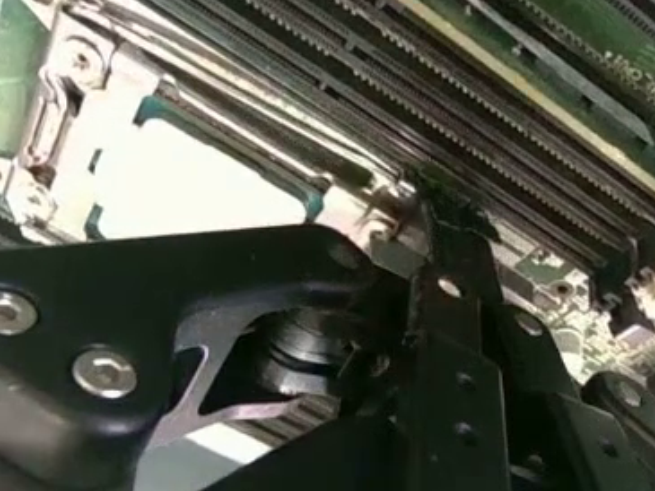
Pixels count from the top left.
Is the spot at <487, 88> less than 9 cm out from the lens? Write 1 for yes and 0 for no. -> 0
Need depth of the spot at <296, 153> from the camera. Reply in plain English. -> About 15.0 cm.
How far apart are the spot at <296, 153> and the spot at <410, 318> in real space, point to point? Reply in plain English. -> About 5.3 cm apart.
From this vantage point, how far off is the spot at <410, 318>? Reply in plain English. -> About 11.1 cm from the camera.
